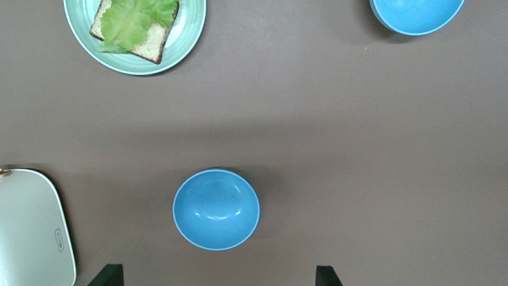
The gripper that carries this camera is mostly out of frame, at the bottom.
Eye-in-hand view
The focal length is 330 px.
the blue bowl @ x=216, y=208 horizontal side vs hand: Left
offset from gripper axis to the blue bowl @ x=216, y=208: 1.3 inches to the left, 2.8 inches down
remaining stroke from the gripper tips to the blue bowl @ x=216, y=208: 15.1 inches
